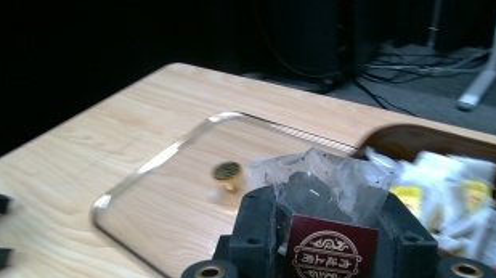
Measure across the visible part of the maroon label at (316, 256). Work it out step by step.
Physical size ≈ 2.1 cm
Opposite edges: (288, 252), (370, 265)
Size in pixels = √((370 − 288)² + (265 − 252)²) = 83 px
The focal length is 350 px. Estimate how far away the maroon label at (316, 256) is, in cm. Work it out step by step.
Depth = focal length × physical size / size in pixels = 350 × 2.1 / 83 = 8.9 cm
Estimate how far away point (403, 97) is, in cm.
164.9
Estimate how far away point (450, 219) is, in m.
0.28
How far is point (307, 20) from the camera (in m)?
1.54
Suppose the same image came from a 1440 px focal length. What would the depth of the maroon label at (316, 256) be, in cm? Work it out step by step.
Depth = focal length × physical size / size in pixels = 1440 × 2.1 / 83 = 36.4 cm
